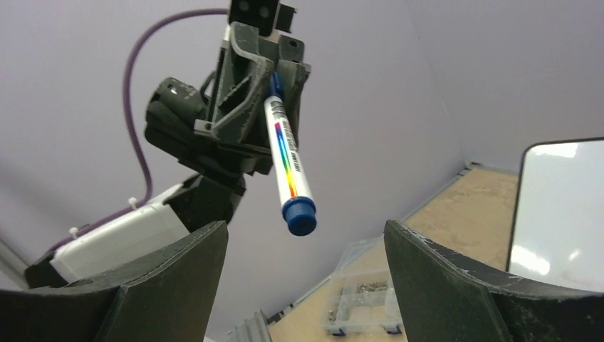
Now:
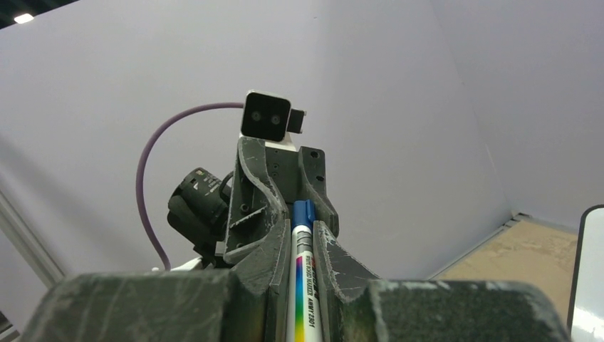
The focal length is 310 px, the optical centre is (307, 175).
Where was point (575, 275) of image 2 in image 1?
[516, 207]
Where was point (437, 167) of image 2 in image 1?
[396, 121]
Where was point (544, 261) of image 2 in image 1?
[492, 202]
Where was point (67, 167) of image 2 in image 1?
[0, 136]
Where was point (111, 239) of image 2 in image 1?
[64, 211]
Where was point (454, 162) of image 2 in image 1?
[412, 115]
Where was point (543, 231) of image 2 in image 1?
[492, 176]
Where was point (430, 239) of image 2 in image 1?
[391, 192]
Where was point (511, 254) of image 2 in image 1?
[464, 198]
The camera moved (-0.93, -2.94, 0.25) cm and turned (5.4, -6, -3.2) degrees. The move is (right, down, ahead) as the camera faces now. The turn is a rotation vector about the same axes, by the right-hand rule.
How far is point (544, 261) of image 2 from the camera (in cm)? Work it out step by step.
Same point in image 1: (492, 202)
Lens distortion: small
Corrected for the turn = (492, 202) rotated by (-5.4, 6, 3.2) degrees = (540, 247)
Disparity in y = 247 - 261 = -14 px
Pixels from centre = 247 - 175 = 72 px
Depth = (focal length × move down - pixels from centre × move ahead) / disparity = (310 × (-2.94) - 72 × 0.25) / (-14) = (-911.4 - 18) / (-14) = -929.4 / (-14) = 66.4 cm
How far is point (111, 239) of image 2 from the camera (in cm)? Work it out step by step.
Same point in image 1: (64, 211)
Lens distortion: small
Corrected for the turn = (64, 211) rotated by (-5.4, 6, 3.2) degrees = (108, 225)
Disparity in y = 225 - 239 = -14 px
Pixels from centre = 225 - 175 = 50 px
Depth = (focal length × move down - pixels from centre × move ahead) / disparity = (310 × (-2.94) - 50 × 0.25) / (-14) = (-911.4 - 12.5) / (-14) = -923.9 / (-14) = 66.0 cm
